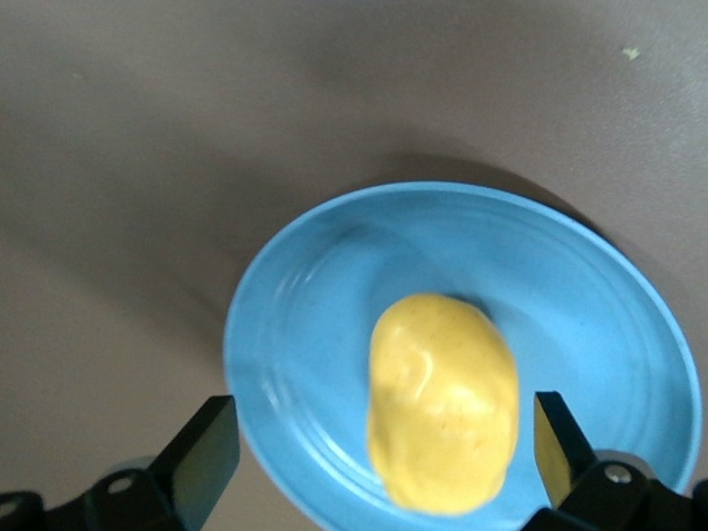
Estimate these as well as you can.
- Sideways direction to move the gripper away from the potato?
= left
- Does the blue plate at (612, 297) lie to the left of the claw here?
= Nope
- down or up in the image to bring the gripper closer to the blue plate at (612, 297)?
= up
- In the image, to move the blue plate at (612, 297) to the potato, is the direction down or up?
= down
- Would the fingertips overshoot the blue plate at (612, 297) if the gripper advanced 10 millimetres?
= Nope
